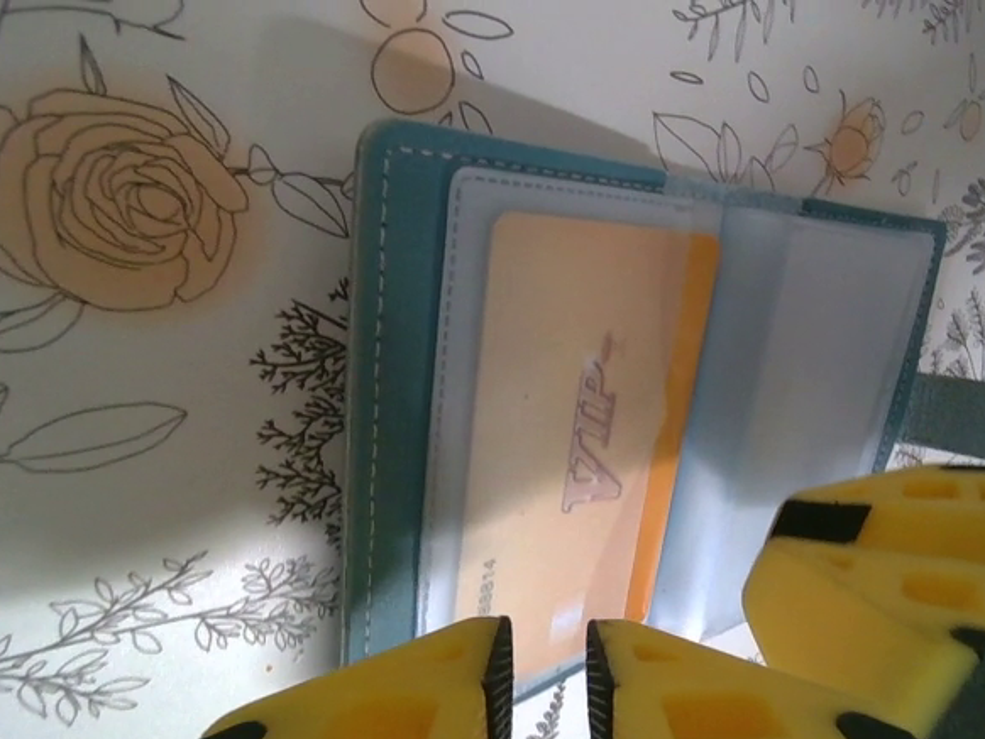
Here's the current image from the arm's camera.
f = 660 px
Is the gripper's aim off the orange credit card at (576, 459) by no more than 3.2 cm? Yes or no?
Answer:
yes
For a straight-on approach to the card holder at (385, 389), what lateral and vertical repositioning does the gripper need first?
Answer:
2.3 cm left, 3.5 cm up
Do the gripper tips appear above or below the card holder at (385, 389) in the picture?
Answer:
below
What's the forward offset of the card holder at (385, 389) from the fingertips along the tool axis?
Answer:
1.3 cm
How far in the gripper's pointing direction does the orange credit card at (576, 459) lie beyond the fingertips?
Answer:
3.2 cm
